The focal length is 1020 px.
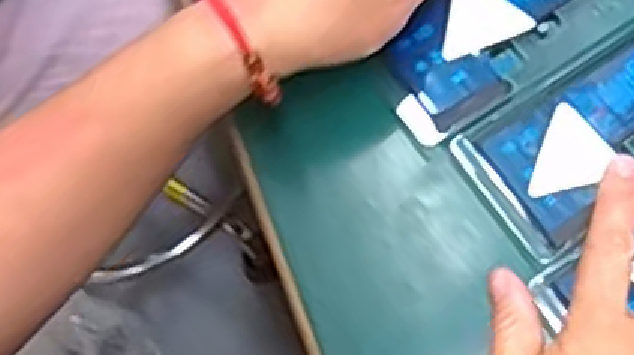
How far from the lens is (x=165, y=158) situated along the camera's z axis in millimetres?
436

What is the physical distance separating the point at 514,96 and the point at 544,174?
4.1 centimetres

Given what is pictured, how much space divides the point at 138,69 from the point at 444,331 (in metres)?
0.163

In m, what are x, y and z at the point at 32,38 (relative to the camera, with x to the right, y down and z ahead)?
(-0.189, -0.095, 0.721)

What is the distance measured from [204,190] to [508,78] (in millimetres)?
717

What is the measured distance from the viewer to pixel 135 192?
43.9 centimetres

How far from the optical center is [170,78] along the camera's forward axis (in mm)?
418

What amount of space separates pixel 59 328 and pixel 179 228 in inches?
6.05

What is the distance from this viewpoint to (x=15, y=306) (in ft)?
1.436

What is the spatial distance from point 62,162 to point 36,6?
324 millimetres

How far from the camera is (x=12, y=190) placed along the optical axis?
420 mm

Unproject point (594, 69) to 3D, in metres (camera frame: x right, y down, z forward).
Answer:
(0.126, -0.049, 0.448)

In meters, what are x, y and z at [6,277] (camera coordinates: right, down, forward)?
(-0.120, 0.038, 0.430)

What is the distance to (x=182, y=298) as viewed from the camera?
1.214 metres

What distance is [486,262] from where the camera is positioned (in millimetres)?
426

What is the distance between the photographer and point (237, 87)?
427 millimetres

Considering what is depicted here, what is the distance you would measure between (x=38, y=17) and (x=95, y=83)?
30.6 cm

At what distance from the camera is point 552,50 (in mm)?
457
